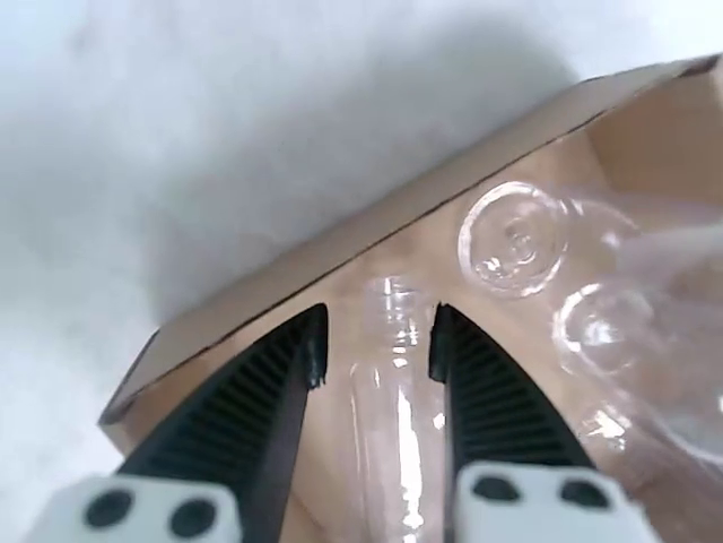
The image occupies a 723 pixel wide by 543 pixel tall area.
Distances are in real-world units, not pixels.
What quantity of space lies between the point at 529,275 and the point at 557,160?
0.133 feet

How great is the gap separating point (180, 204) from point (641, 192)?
150 mm

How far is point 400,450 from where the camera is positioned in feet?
0.619

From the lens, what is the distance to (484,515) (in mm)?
71

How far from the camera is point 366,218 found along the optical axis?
151 millimetres

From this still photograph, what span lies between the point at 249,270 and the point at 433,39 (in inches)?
3.55

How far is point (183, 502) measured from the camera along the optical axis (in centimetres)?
7.4

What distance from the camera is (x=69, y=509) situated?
0.237ft

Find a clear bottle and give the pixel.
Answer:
[390, 430]

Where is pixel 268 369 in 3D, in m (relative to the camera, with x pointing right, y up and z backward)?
(-0.024, -0.022, -0.115)

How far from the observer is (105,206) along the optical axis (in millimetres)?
153

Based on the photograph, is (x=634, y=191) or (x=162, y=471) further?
(x=634, y=191)

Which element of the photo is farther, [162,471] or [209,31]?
[209,31]

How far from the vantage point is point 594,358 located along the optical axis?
189mm

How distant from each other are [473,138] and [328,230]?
0.054 metres

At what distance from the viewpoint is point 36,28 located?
0.461 ft

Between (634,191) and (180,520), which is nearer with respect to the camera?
(180,520)

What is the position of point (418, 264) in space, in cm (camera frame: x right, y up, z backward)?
(1.6, 0.3, -17.4)
